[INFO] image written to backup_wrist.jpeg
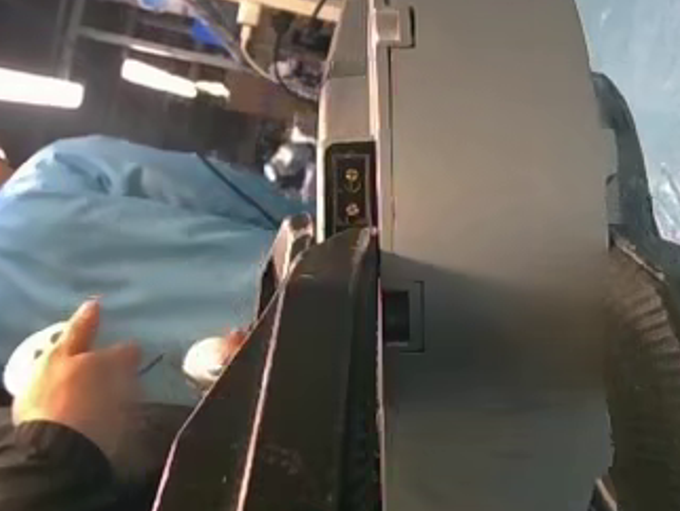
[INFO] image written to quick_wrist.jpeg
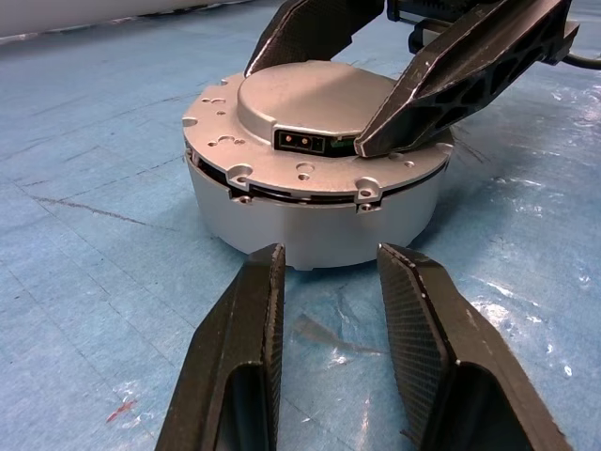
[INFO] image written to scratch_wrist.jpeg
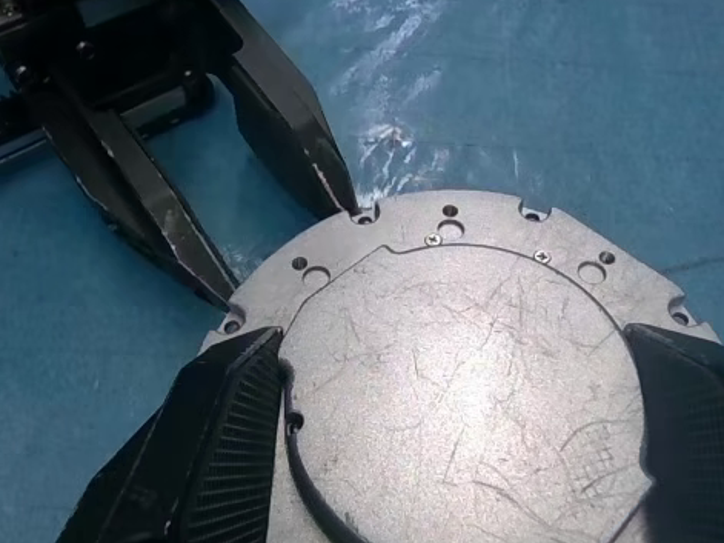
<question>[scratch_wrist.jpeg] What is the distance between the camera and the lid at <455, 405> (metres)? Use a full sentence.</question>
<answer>The range from the camera to the lid at <455, 405> is 0.092 m.</answer>
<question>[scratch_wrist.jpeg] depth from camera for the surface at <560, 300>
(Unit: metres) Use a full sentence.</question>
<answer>The surface at <560, 300> is at a depth of 0.101 m.</answer>
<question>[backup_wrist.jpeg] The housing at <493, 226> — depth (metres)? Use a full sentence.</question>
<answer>The camera is separated from the housing at <493, 226> by 0.092 m.</answer>
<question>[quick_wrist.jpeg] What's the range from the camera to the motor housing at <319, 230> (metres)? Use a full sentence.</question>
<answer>The motor housing at <319, 230> has a depth from the camera of 0.099 m.</answer>
